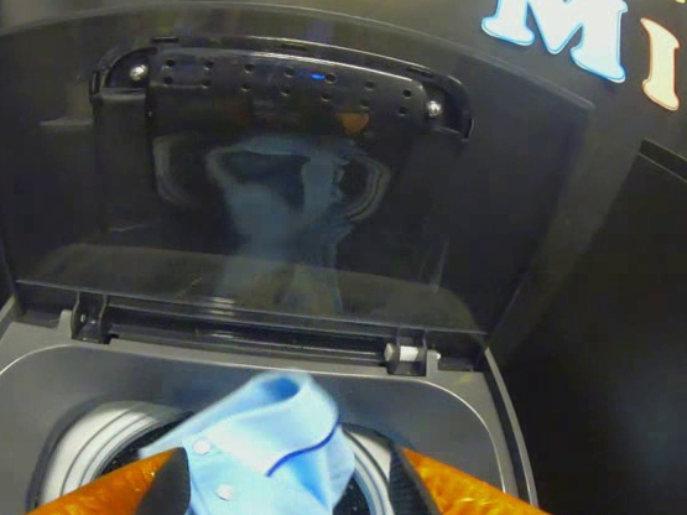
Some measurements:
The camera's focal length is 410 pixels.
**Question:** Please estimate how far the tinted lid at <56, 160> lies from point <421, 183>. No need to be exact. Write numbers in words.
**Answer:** Twenty-one centimetres

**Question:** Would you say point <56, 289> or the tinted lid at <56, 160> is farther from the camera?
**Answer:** Point <56, 289>

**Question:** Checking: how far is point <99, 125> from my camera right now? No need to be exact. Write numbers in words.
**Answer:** Eighteen centimetres

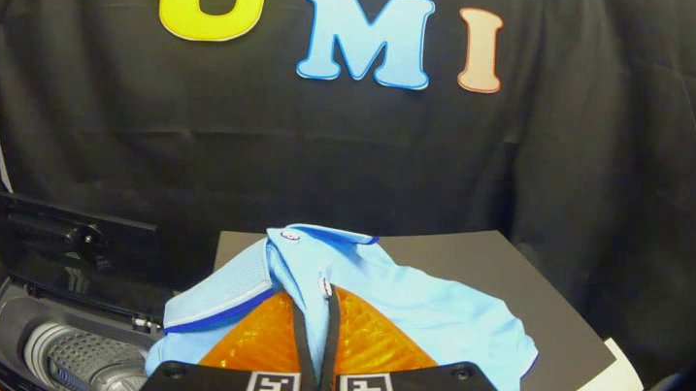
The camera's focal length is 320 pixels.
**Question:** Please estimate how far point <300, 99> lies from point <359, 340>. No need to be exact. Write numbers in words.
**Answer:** Seventy-six centimetres

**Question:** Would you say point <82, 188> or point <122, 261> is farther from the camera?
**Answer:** Point <82, 188>

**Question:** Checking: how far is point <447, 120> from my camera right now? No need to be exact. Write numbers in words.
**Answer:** Eighty-nine centimetres

